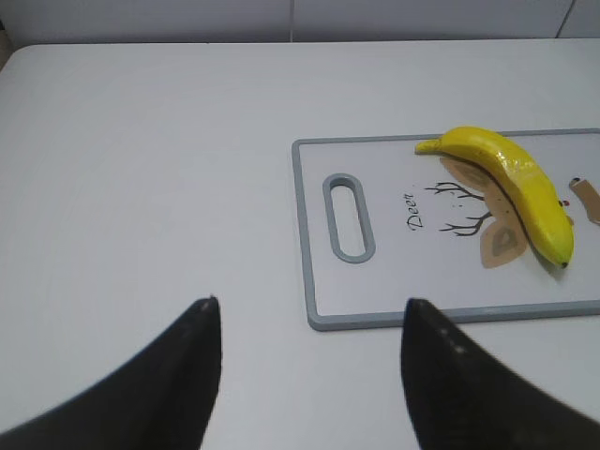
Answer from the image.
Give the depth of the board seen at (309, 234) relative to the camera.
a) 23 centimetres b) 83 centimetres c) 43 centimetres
c) 43 centimetres
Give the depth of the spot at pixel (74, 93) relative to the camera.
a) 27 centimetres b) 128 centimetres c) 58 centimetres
c) 58 centimetres
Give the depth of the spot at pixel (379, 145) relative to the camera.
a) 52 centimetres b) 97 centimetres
a) 52 centimetres
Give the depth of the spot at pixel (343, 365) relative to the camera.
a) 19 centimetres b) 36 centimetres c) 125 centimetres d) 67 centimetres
b) 36 centimetres
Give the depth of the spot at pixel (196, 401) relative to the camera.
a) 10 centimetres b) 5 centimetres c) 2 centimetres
a) 10 centimetres
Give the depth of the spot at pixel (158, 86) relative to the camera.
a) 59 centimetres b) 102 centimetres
a) 59 centimetres
